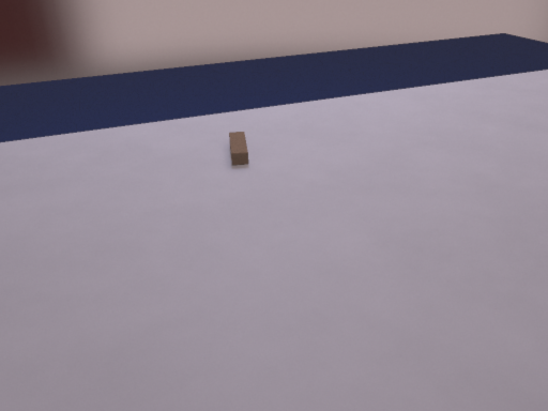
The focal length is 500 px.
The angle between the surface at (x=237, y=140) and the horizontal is 0°.
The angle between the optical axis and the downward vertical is 61°.
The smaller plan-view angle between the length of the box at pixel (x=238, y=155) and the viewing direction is 6°.
